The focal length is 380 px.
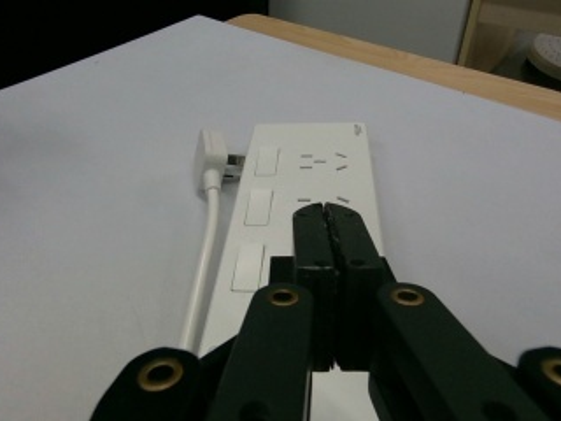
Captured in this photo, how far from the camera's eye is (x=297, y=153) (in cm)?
26.2

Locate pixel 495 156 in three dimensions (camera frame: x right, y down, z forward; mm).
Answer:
(163, -41, 283)

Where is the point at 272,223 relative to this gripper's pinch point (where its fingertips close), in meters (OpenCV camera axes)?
(-0.016, 0.001, 0.104)

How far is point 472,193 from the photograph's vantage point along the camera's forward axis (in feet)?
0.844

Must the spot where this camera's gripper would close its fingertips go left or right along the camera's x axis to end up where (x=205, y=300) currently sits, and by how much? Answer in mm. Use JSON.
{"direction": "left", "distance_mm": 53}

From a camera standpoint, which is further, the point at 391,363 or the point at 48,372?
the point at 48,372

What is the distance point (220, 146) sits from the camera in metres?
0.263

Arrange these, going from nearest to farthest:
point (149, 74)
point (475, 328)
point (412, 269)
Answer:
point (475, 328)
point (412, 269)
point (149, 74)

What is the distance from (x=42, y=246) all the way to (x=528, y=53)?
194.6 cm

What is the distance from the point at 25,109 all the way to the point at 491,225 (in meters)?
0.438

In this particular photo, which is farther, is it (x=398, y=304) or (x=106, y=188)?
(x=106, y=188)

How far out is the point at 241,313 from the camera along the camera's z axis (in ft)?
0.582

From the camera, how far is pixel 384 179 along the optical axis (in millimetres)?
274

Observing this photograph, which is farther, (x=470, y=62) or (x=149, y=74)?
(x=470, y=62)

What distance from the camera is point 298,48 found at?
45.1cm

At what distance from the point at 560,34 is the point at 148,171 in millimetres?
1378

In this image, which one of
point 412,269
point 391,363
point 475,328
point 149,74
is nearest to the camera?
point 391,363

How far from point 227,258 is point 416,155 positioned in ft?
0.572

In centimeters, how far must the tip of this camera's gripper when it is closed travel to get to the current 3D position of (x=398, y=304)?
4.7

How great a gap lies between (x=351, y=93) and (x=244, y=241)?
0.222 m

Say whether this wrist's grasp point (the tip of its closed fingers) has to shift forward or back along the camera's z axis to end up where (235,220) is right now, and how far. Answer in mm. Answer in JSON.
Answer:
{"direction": "forward", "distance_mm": 110}

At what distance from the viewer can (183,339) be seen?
0.186 m

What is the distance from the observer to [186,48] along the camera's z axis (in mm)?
480

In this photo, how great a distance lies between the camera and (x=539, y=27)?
3.822 feet

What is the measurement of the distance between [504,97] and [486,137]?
10.8 cm

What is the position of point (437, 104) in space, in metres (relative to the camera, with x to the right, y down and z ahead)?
(0.142, -0.096, 0.340)

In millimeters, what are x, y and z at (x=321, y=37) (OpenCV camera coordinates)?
(56, -234, 514)
